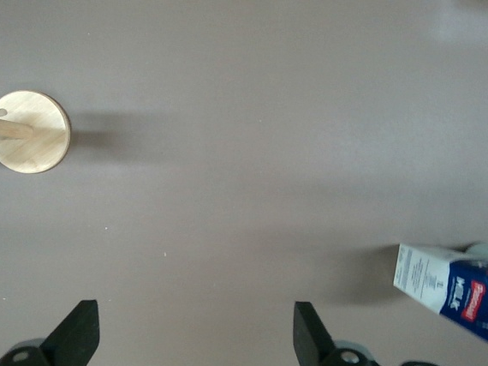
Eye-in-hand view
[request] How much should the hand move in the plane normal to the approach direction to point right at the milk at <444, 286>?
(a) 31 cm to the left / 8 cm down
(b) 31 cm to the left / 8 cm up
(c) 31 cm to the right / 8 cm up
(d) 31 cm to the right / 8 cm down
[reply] d
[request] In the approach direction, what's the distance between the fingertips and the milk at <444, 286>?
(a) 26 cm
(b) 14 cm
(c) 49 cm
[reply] a
